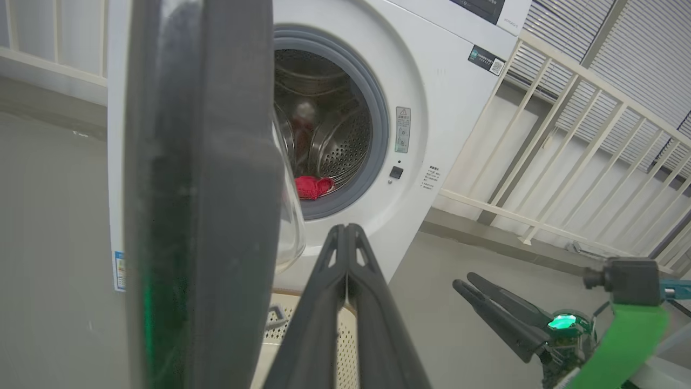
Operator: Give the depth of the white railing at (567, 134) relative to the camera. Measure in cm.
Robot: 141.4 cm
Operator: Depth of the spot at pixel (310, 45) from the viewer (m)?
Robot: 0.409 m
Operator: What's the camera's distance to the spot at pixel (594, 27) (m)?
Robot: 1.126 m
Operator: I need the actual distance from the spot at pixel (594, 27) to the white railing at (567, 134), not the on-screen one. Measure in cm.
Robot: 51.8 cm
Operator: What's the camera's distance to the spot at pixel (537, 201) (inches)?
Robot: 64.6 in
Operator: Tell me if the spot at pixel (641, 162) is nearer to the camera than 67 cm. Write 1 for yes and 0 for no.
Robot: 0
